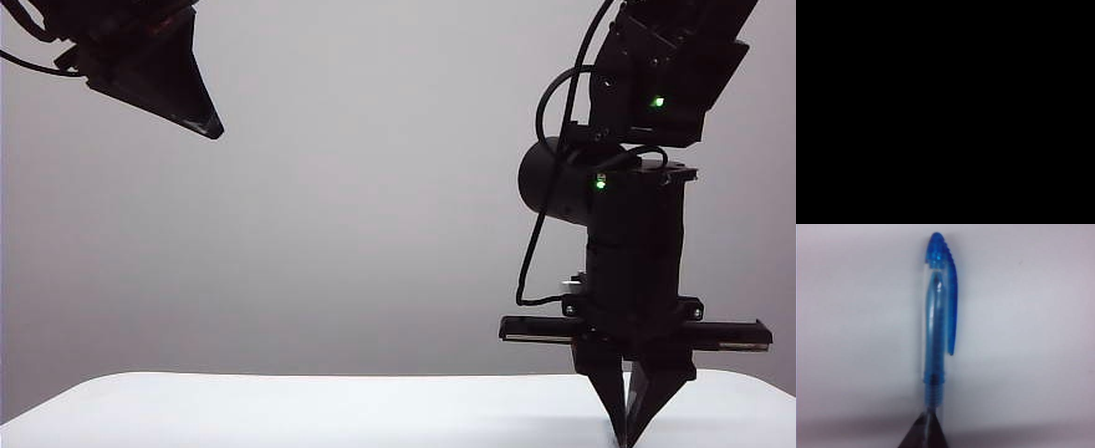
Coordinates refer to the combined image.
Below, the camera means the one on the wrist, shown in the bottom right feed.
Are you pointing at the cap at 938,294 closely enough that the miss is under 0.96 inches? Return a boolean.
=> false
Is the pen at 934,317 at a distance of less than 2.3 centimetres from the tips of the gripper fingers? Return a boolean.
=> false
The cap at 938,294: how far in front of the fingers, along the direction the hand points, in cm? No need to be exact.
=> 3
